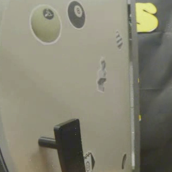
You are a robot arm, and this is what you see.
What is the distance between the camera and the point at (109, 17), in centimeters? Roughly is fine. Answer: The camera is 33 cm from the point at (109, 17).
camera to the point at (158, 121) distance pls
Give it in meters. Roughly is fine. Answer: The camera is 0.90 m from the point at (158, 121).
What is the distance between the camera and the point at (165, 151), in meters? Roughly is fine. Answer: Around 0.89 m.
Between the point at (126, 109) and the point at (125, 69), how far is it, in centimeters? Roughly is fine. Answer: Close to 11 cm.
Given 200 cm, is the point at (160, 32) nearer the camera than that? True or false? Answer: true
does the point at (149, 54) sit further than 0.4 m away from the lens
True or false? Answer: true
